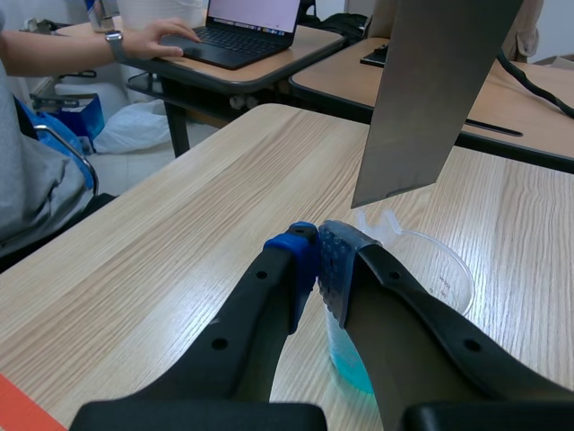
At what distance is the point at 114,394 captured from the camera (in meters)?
0.245

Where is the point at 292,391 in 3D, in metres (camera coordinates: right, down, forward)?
(0.002, 0.120, 0.249)

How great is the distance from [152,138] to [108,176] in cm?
31.9

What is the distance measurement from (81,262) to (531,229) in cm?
46.9

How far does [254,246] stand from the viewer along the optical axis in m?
0.357

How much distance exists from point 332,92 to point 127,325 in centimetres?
54.0

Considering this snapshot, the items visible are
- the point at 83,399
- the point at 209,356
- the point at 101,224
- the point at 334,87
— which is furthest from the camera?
the point at 334,87

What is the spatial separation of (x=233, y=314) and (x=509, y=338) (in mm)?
290

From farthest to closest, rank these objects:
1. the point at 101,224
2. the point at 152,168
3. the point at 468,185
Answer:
the point at 152,168, the point at 468,185, the point at 101,224

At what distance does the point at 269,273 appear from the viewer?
91mm

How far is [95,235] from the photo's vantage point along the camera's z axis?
36.6 cm

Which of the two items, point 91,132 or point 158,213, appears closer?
point 158,213

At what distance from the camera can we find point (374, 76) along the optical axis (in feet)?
2.400

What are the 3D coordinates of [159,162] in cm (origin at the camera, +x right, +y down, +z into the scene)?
(-70.6, -32.4, 190.0)

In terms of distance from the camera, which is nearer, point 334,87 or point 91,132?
point 334,87

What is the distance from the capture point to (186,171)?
1.509 ft

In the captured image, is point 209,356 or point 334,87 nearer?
point 209,356

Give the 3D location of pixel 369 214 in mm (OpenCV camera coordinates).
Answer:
(89, -10, 397)

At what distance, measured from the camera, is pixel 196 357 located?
0.063 metres

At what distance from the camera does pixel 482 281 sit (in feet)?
1.069

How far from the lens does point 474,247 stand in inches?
14.15

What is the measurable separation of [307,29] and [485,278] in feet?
3.127

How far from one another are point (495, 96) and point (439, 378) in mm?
749
